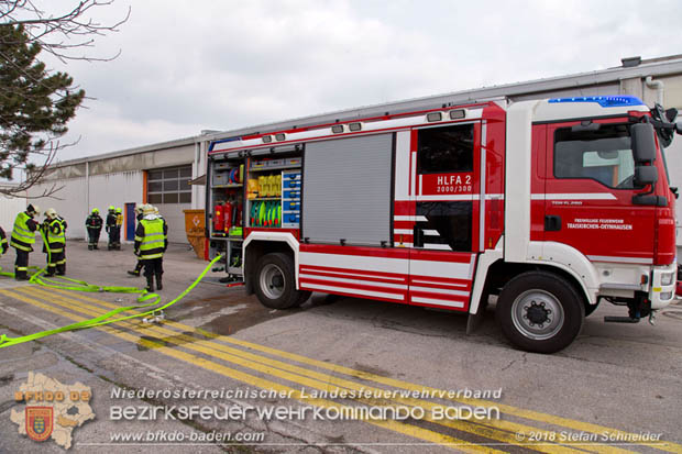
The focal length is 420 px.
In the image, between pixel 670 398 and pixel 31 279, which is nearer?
pixel 670 398

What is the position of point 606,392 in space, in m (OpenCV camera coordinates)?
(2.35, 1.47, 3.68)

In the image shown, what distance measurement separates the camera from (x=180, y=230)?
1925 centimetres

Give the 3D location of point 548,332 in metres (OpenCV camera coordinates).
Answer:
(2.28, 1.16, 4.57)

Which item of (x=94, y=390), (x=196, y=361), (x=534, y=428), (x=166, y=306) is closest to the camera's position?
(x=534, y=428)

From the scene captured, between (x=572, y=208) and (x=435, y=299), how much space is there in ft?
6.09

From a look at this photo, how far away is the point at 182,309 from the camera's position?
22.2 feet

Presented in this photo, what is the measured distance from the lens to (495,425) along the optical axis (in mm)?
3129

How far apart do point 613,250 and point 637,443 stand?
6.72ft

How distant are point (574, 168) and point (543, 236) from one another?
80cm

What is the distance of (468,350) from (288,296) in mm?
2975

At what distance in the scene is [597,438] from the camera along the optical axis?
9.73ft

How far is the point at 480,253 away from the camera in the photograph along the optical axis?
4.88 meters

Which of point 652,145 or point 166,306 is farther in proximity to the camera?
point 166,306

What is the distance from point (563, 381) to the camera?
3.91 m

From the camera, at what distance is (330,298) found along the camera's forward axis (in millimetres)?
7590

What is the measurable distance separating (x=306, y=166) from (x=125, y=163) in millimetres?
19882

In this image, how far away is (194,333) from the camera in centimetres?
541

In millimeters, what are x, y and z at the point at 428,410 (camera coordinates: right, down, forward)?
(707, 1485, 3359)

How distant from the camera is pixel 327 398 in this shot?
11.7 feet

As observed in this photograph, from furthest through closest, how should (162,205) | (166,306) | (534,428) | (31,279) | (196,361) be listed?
(162,205) > (31,279) > (166,306) > (196,361) > (534,428)

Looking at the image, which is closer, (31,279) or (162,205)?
(31,279)

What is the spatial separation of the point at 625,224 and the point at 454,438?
289 cm
